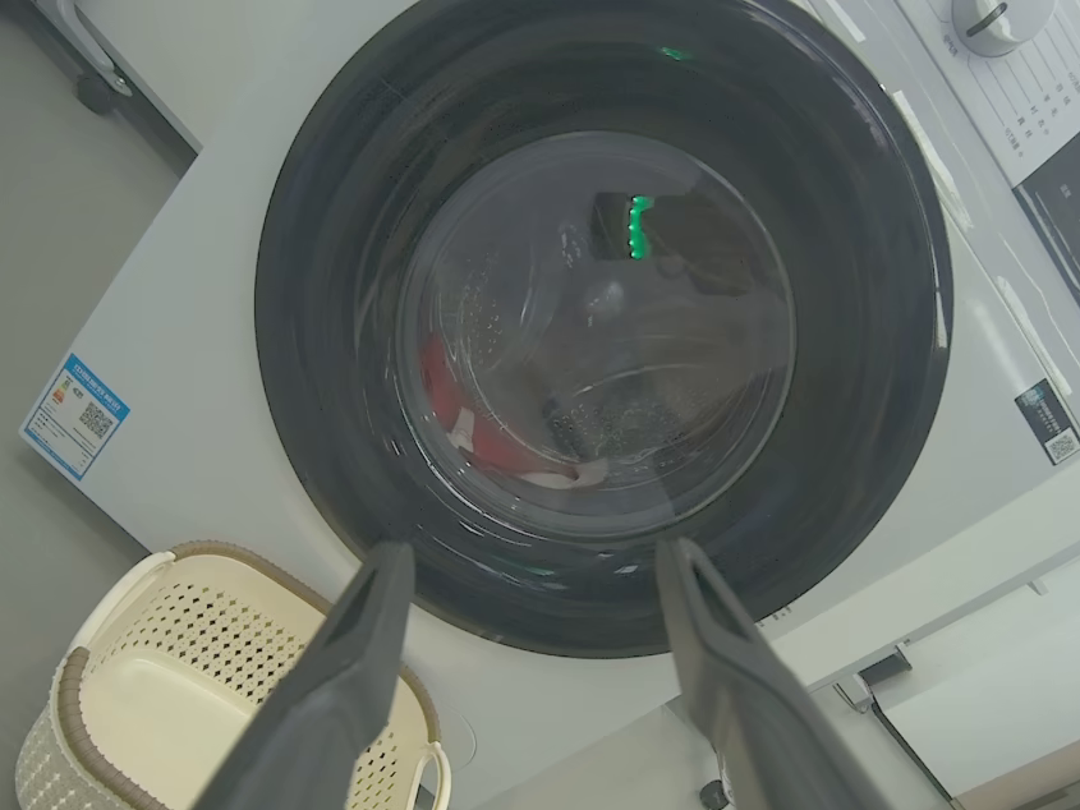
Prompt: The blue sticker at <81, 413> needs to end up where the basket at <200, 627> is; how far left/right, up/down and forward/back should it go by the camera's axes? Measure in centimeters. Roughly is fine.
Response: right: 8 cm / down: 17 cm / forward: 3 cm

Prompt: if the fingers only open to 9 cm, is the blue sticker narrow enough for them? Reply YES or NO.
Response: YES

